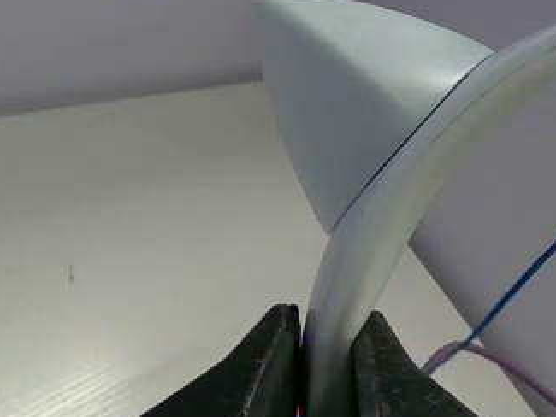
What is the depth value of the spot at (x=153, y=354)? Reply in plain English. The distance from the camera to the spot at (x=153, y=354) is 24.7 inches.
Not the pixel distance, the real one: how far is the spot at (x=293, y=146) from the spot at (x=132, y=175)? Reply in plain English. The direct distance between the spot at (x=293, y=146) and the spot at (x=132, y=175) works out to 24.7 inches.
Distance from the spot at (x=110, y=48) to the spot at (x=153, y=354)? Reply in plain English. A straight line from the spot at (x=153, y=354) to the spot at (x=110, y=48) would be 12.9 inches long.
